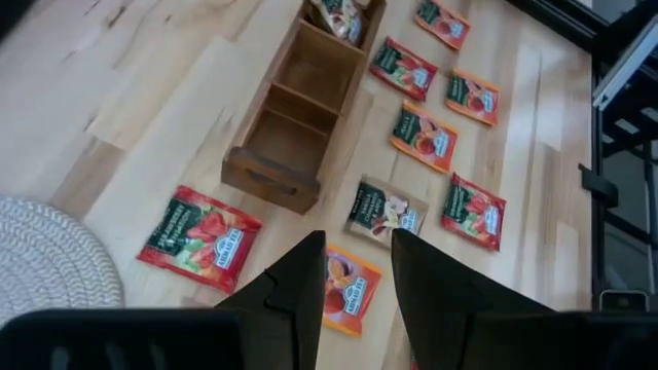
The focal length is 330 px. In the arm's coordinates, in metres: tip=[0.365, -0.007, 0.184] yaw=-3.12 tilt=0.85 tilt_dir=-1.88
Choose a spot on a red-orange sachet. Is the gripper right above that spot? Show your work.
Red-orange sachet: at (348, 292)
Going straight down, the gripper lands at: (265, 303)
Gap right in the image ≈ 0.069 m
Gap up in the image ≈ 0.012 m
Image right, in the arm's axes = (cos(yaw), sin(yaw)) = (cos(-3.12), sin(-3.12)) = (-1.000, -0.022)
Image up, in the arm's axes = (-sin(yaw), cos(yaw)) = (0.022, -1.000)
Move = gap right × image right + gap up × image up = 0.069 × (-1.000, -0.022) + 0.012 × (0.022, -1.000) = (-0.069, -0.014) m
Target = tip + move = (0.365, -0.007) + (-0.069, -0.014) = (0.296, -0.021) m
Distance to move = √((-0.069)² + (-0.014)²) = 0.070 m
Lined up (within 0.02 m)? 0.070 ≥ 0.02, so no
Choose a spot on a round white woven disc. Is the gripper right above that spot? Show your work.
Round white woven disc: at (41, 262)
Going straight down, the gripper lands at: (265, 303)
Gap right in the image ≈ -0.154 m
Gap up in the image ≈ 0.020 m
Image right, in the arm's axes = (cos(yaw), sin(yaw)) = (cos(-3.12), sin(-3.12)) = (-1.000, -0.022)
Image up, in the arm's axes = (-sin(yaw), cos(yaw)) = (0.022, -1.000)
Move = gap right × image right + gap up × image up = -0.154 × (-1.000, -0.022) + 0.020 × (0.022, -1.000) = (0.154, -0.017) m
Target = tip + move = (0.365, -0.007) + (0.154, -0.017) = (0.519, -0.024) m
Distance to move = √(0.154² + (-0.017)²) = 0.155 m
Lined up (within 0.02 m)? 0.155 ≥ 0.02, so no
